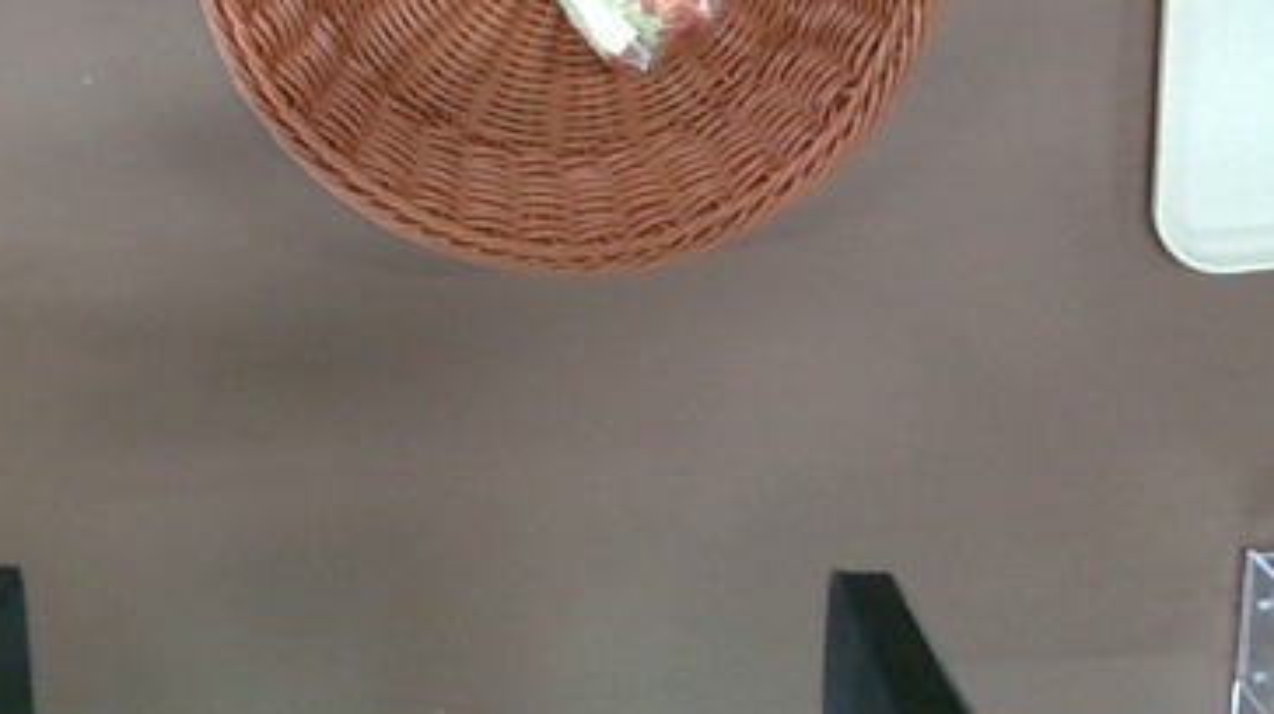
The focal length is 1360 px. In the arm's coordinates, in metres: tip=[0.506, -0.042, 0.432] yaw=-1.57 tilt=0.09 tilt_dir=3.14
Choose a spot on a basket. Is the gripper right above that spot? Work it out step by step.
Basket: pixel (323, 1)
Spot straight below the gripper: (502, 33)
Gap right in the picture ≈ -0.075 m
Gap up in the picture ≈ 0.015 m
Picture right, in the arm's axes = (cos(yaw), sin(yaw)) = (cos(-1.57), sin(-1.57)) = (0.001, -1.000)
Picture up, in the arm's axes = (-sin(yaw), cos(yaw)) = (1.000, 0.001)
Move = gap right × picture right + gap up × picture up = -0.075 × (0.001, -1.000) + 0.015 × (1.000, 0.001) = (0.015, 0.075) m
Goal = tip + move = (0.506, -0.042) + (0.015, 0.075) = (0.521, 0.033) m
Length of the move = √(0.015² + 0.075²) = 0.076 m
Lined up (within 0.02 m)? 0.076 ≥ 0.02, so no
